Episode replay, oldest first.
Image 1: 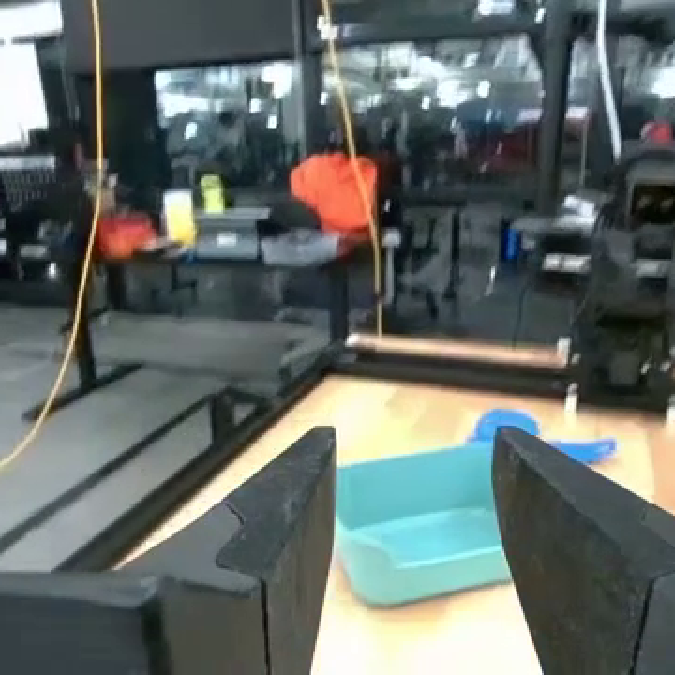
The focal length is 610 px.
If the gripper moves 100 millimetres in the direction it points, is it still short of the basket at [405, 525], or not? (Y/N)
Y
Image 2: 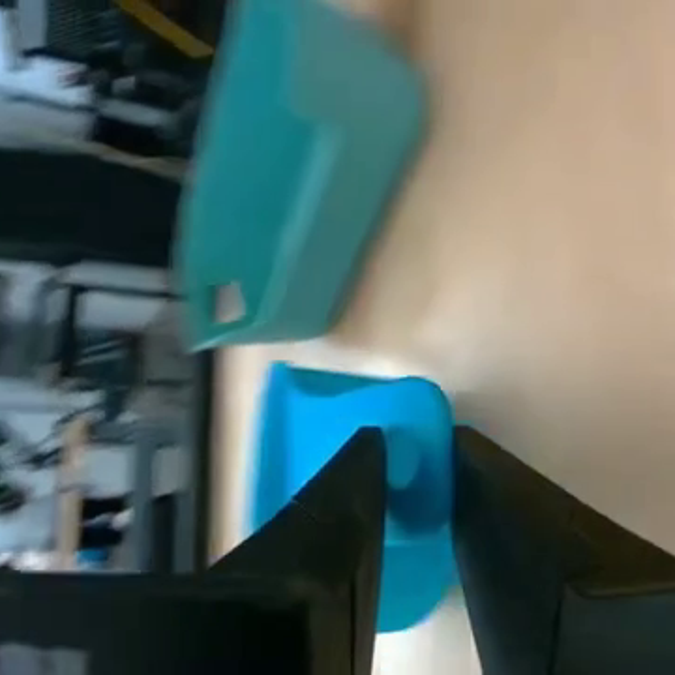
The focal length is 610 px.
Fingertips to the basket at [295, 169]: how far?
approx. 240 millimetres
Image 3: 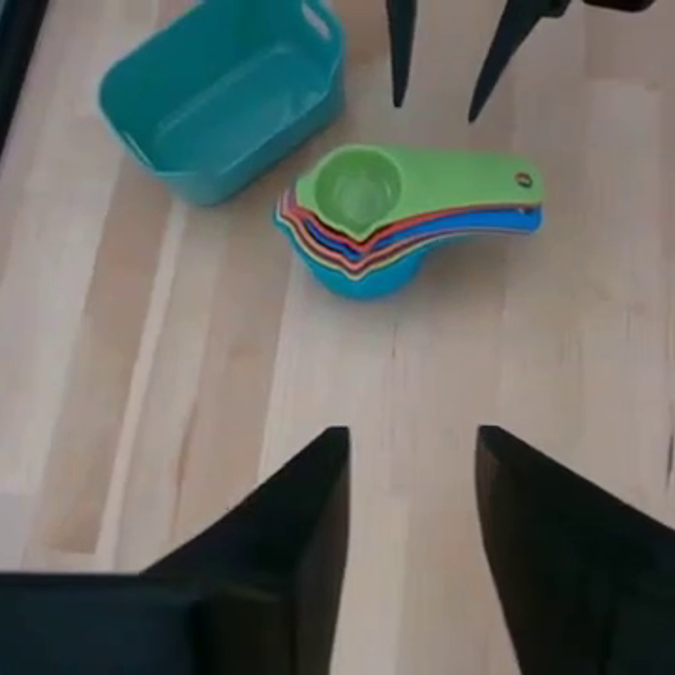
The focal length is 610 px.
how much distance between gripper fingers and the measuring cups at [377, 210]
approx. 255 millimetres
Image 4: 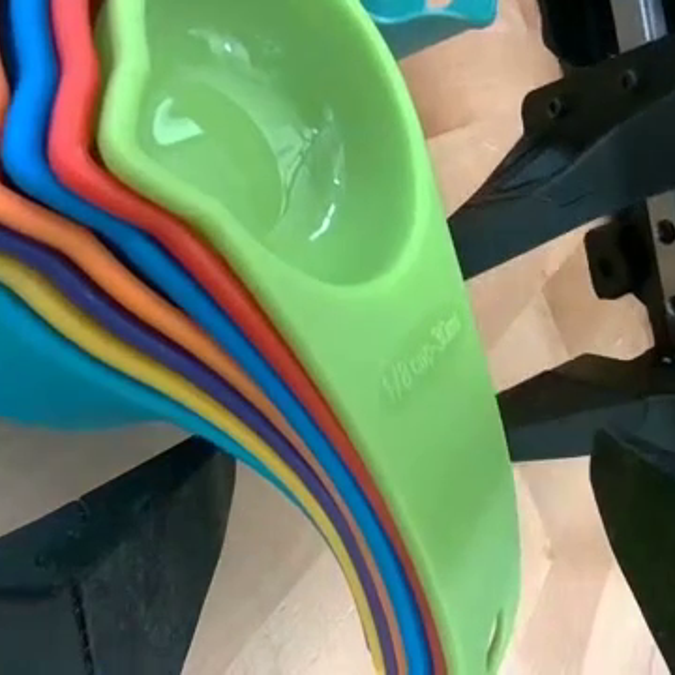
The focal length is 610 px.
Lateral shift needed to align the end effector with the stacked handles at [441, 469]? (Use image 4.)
4 millimetres right
